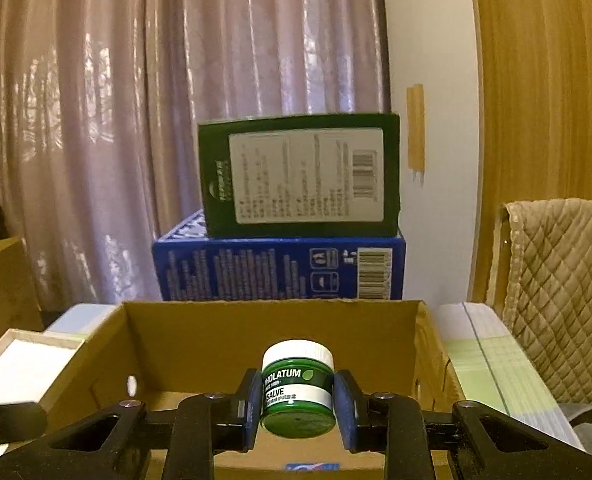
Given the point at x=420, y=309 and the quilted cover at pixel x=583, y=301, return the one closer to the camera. the point at x=420, y=309
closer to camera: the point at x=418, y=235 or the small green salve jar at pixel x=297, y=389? the small green salve jar at pixel x=297, y=389
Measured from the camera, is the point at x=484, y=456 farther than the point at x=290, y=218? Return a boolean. false
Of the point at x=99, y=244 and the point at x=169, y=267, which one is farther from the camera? the point at x=99, y=244
